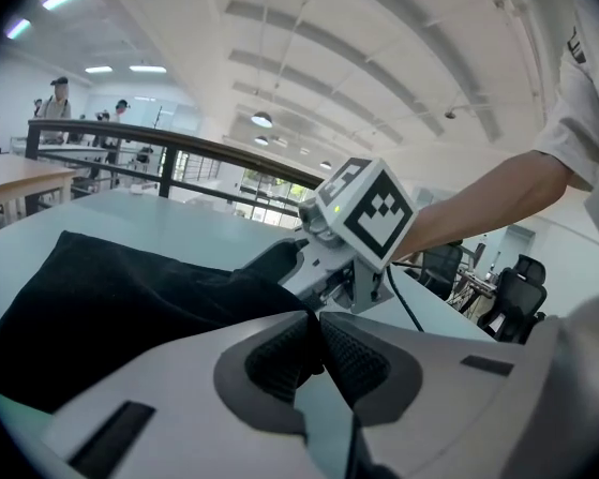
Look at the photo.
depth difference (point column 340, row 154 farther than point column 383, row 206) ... 6.09 m
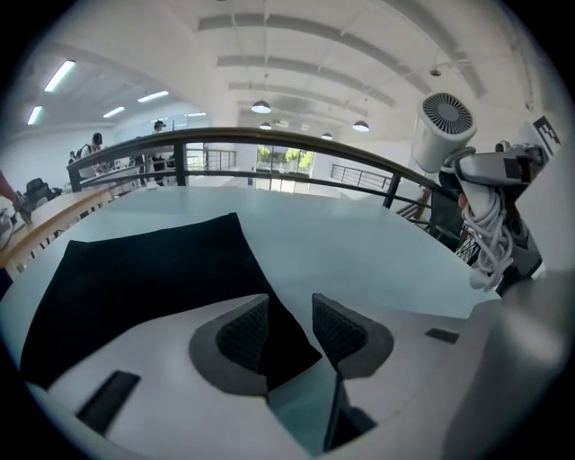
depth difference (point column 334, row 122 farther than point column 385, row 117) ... 1.46 m
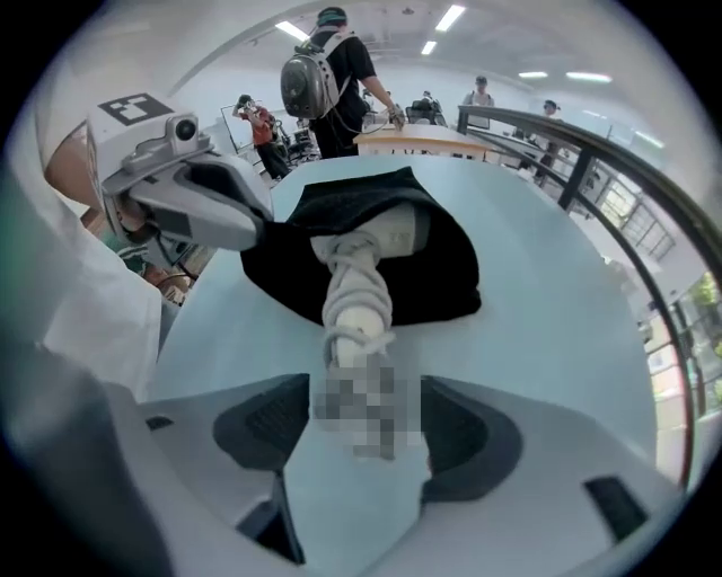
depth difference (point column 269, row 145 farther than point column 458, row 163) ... 1.65 m
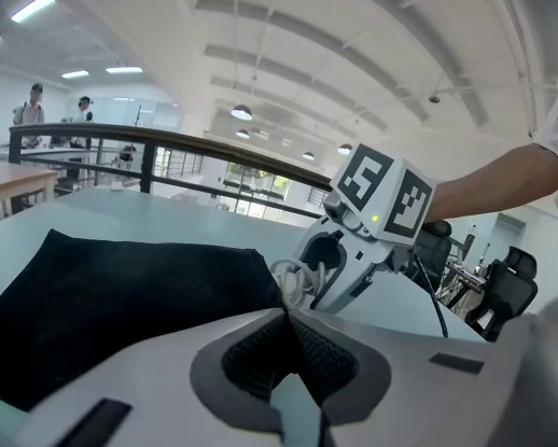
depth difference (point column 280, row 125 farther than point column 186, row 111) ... 1.55 m
